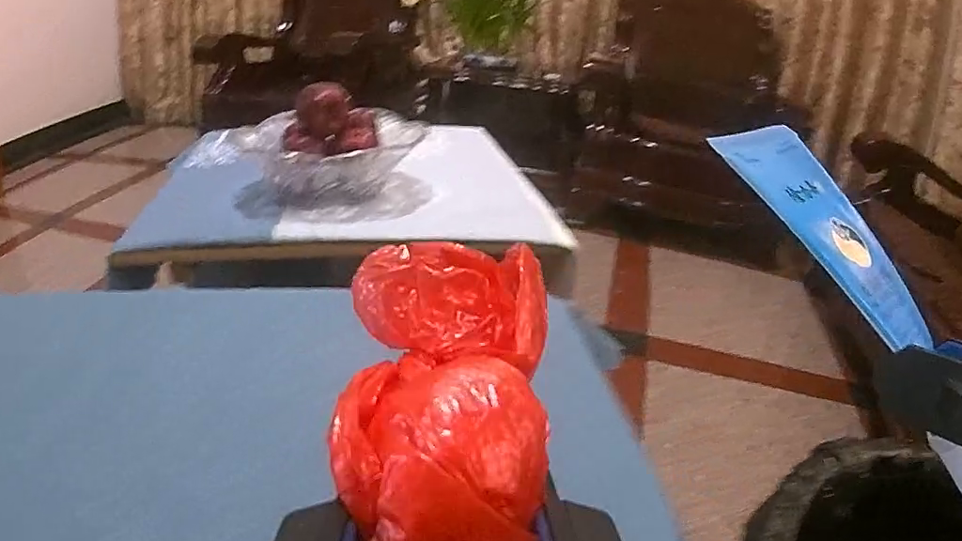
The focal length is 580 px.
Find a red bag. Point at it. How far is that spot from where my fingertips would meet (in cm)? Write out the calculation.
Where the fingertips would meet: at (447, 474), depth ≈ 13.1 cm
Red bag: at (435, 435), depth ≈ 9.1 cm
Ahead = object depth - fingertip depth = 9.1 - 13.1 = -4.0 cm
Right of the fingertips ≈ -0.2 cm
Down from the fingertips ≈ -1.7 cm
Distance = √(ahead² + right² + down²) = √((-4.0)² + (-0.2)² + (-1.7)²) = 4.4 cm
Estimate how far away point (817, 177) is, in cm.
14.3
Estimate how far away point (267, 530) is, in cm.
30.4
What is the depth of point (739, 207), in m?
1.77
